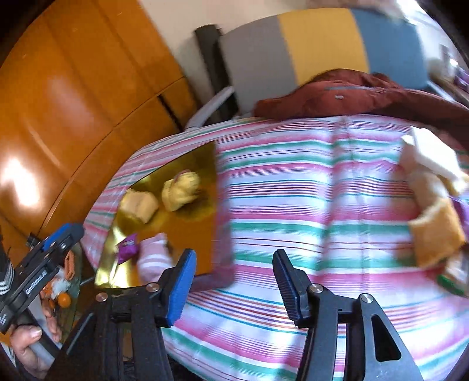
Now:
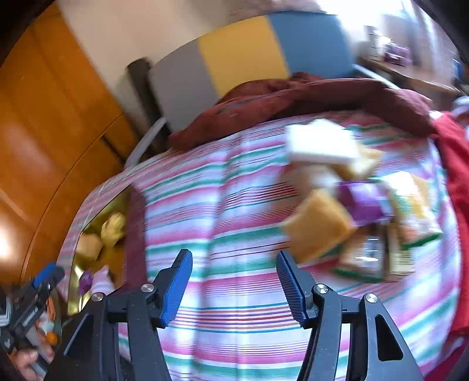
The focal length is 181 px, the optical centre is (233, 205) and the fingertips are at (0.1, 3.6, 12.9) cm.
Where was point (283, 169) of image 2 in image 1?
[394, 168]
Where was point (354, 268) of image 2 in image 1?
[452, 278]
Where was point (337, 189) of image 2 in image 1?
[451, 201]
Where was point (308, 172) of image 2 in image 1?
[427, 178]
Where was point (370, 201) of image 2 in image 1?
out of view
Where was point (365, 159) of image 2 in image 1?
[462, 181]
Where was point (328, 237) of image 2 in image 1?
[448, 245]
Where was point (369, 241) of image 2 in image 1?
[462, 256]
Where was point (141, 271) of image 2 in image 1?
[223, 249]
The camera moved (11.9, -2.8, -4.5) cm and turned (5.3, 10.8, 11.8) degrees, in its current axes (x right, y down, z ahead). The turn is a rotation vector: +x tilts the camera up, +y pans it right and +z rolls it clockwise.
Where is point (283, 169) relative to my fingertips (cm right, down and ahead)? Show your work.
In image 1: (394, 168)
Lens distortion: too large to triangulate
Depth by eye ≈ 29.5 cm
Right of the camera ≈ 8.5 cm
Down from the camera ≈ -6.1 cm
Offset = (right, down, depth) - fingertips = (8.5, -6.1, 29.5) - (0.1, 3.6, 12.9) = (8.4, -9.7, 16.6) cm
If I closed now, would that point be between the fingertips? no
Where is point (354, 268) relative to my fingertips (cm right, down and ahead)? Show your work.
In image 1: (452, 278)
Lens distortion: too large to triangulate
Depth by eye ≈ 15.2 cm
Right of the camera ≈ 12.8 cm
Down from the camera ≈ 6.7 cm
Offset = (right, down, depth) - fingertips = (12.8, 6.7, 15.2) - (0.1, 3.6, 12.9) = (12.7, 3.1, 2.3) cm
If I closed now, would that point be between the fingertips? no
